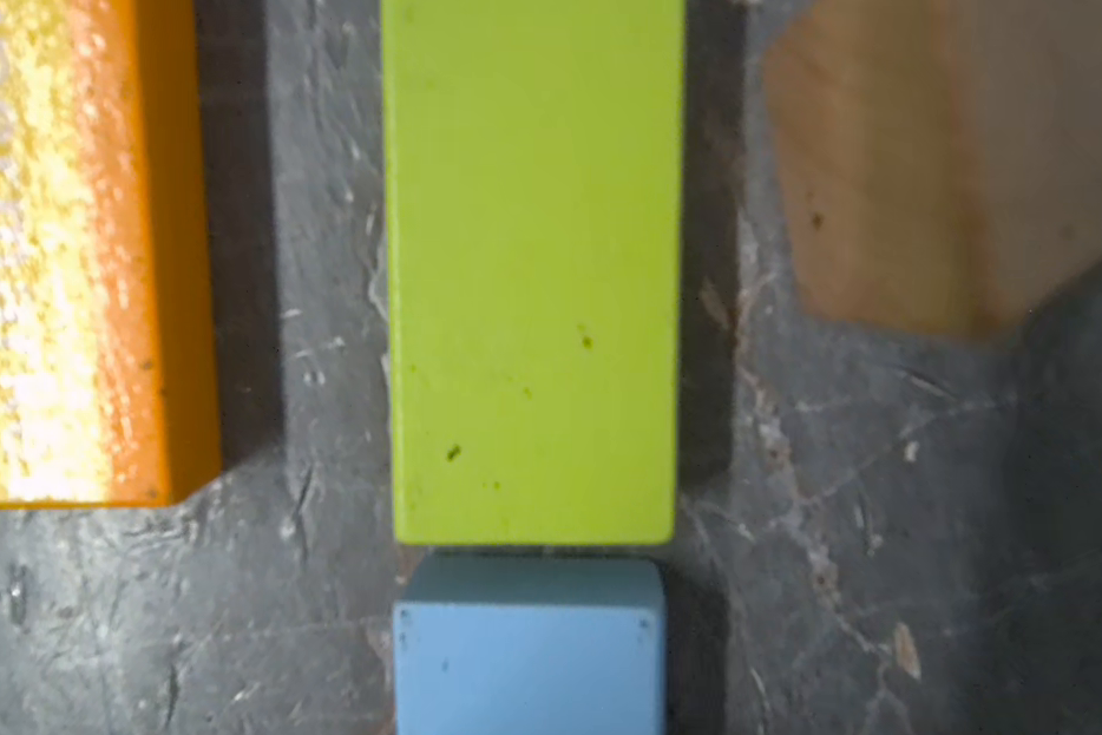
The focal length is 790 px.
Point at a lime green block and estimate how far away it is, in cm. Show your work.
Pixel: (535, 214)
Opposite edges: (386, 218), (681, 218)
Apparent size = 681 - 386 = 295 px
Actual size ≈ 2.9 cm
Depth = focal length * actual size / apparent size = 790 * 2.9 / 295 = 7.8 cm
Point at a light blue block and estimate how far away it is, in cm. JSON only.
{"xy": [529, 690], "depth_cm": 8.2}
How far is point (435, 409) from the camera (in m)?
0.08
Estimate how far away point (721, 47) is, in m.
0.09
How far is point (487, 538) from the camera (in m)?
0.08
